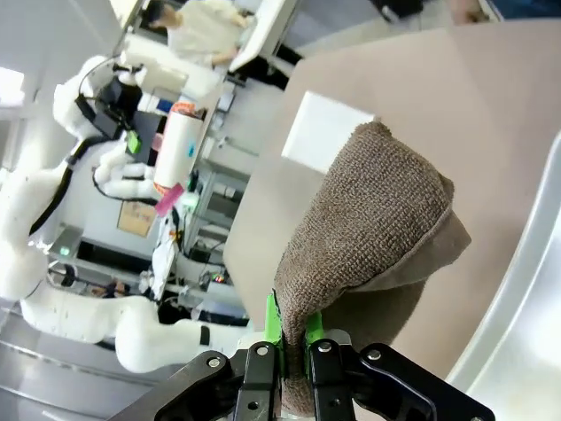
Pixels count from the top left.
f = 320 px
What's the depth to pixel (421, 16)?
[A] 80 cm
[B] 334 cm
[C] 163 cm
C
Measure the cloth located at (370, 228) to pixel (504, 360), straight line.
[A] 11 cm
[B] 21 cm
B
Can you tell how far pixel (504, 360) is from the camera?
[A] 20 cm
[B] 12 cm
A
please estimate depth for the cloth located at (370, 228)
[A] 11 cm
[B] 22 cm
A
